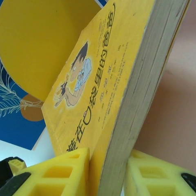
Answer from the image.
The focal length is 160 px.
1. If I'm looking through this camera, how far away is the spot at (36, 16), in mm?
The camera is 233 millimetres from the spot at (36, 16).
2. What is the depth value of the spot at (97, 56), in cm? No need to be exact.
13 centimetres, roughly.
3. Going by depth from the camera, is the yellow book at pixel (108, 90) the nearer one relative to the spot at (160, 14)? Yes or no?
no
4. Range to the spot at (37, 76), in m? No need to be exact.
Its depth is about 0.25 metres.
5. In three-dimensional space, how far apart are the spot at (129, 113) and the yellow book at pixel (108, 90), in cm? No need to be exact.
Just about 2 centimetres.
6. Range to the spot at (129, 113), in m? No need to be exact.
Somewhere near 0.07 metres.
